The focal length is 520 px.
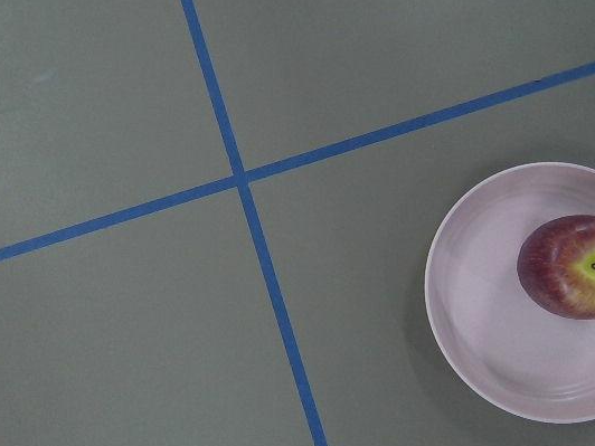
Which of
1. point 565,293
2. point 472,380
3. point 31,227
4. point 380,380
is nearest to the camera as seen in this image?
point 565,293

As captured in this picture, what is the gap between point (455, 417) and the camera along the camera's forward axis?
414mm

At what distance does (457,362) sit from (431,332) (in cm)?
3.4

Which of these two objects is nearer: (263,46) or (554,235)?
(554,235)

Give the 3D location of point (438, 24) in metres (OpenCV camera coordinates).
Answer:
(0.123, -0.173, 0.450)

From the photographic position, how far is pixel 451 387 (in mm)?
417

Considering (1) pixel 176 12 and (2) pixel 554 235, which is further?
(1) pixel 176 12

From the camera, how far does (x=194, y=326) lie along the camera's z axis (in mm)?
437

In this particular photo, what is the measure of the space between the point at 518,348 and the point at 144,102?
1.236 feet

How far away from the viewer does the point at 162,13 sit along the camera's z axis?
1.539 feet

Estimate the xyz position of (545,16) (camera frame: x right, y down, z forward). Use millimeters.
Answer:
(214, -179, 444)

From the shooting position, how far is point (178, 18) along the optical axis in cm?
46.8

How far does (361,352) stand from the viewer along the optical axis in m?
0.42

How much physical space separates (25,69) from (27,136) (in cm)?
6.2

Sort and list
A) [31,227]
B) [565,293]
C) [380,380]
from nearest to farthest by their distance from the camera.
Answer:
[565,293]
[380,380]
[31,227]

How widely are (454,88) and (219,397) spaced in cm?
32.6

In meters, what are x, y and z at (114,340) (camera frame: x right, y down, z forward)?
(-0.153, 0.099, 0.440)

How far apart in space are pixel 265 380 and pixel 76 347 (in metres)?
0.16

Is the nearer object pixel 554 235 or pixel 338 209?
pixel 554 235

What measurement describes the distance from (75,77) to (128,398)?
0.28m

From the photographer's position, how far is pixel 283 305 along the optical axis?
433 millimetres

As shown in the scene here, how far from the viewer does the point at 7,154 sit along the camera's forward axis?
46.5cm

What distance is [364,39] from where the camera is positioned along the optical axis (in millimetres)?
453
